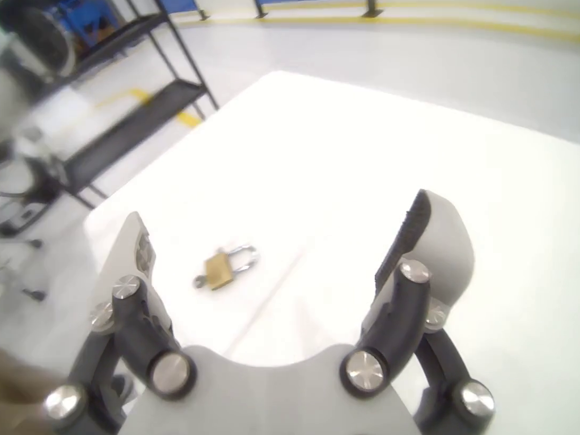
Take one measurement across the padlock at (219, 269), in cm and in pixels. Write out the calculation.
Physical span ~ 9.8 cm
Opposite edges: (195, 287), (252, 245)
Apparent span = sqrt((252 - 195)**2 + (287 - 245)**2) = 71 px
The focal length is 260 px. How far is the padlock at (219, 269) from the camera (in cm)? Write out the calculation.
Distance from the camera = focal length * physical span / apparent span = 260 * 9.8 / 71 = 35.9 cm
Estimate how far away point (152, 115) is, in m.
1.192
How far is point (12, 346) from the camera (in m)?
1.201
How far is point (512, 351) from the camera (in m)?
0.208
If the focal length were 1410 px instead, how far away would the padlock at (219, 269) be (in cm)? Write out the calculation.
Distance from the camera = focal length * physical span / apparent span = 1410 * 9.8 / 71 = 194.6 cm
